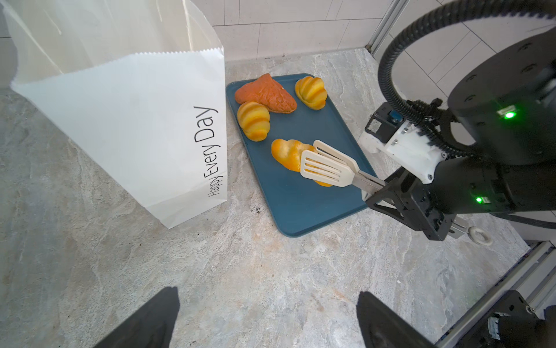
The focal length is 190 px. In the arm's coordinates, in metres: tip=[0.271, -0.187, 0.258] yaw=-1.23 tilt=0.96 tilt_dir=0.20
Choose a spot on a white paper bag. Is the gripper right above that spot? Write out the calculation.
White paper bag: at (120, 64)
Spot straight below the gripper: (237, 295)
Gap right in the image: about -0.088 m
Gap up in the image: about 0.111 m
Image right, in the arm's axes = (cos(yaw), sin(yaw)) = (cos(-1.23), sin(-1.23)) = (0.334, -0.942)
Image up, in the arm's axes = (-sin(yaw), cos(yaw)) = (0.942, 0.334)
Move = gap right * image right + gap up * image up = -0.088 * (0.334, -0.942) + 0.111 * (0.942, 0.334) = (0.075, 0.120) m
Goal = tip + move = (0.271, -0.187) + (0.075, 0.120) = (0.346, -0.067) m
Length of the move = sqrt(0.075^2 + 0.120^2) = 0.142 m
Lined up (within 0.02 m)? 0.142 >= 0.02, so no
